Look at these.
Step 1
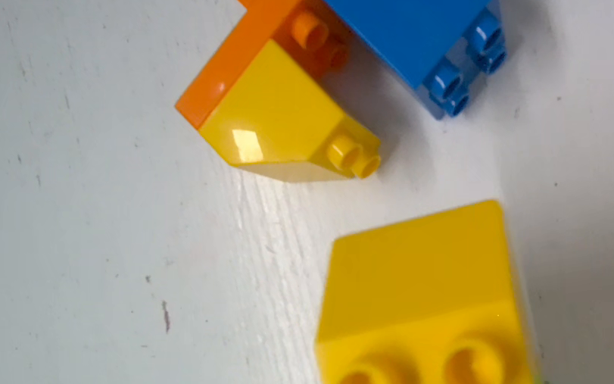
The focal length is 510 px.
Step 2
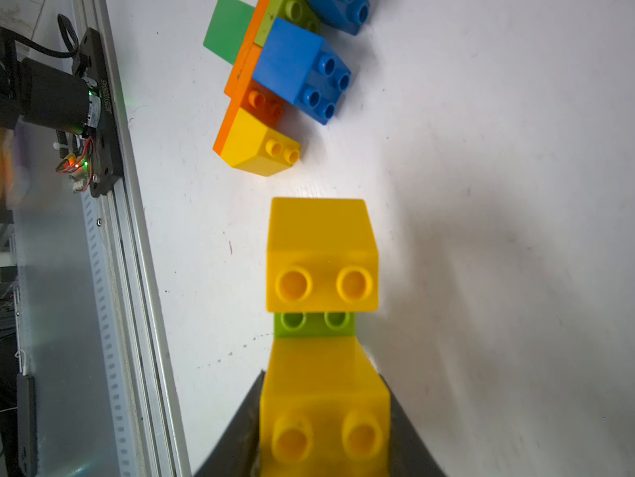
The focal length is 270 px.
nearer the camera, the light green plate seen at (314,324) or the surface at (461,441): the light green plate seen at (314,324)
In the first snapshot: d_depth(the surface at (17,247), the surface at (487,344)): 15 cm
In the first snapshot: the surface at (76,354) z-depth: 21 cm
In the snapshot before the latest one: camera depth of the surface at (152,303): 20 cm
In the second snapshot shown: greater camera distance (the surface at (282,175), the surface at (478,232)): the surface at (282,175)
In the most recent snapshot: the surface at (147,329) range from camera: 28 cm
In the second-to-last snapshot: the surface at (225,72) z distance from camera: 16 cm
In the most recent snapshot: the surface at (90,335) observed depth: 36 cm
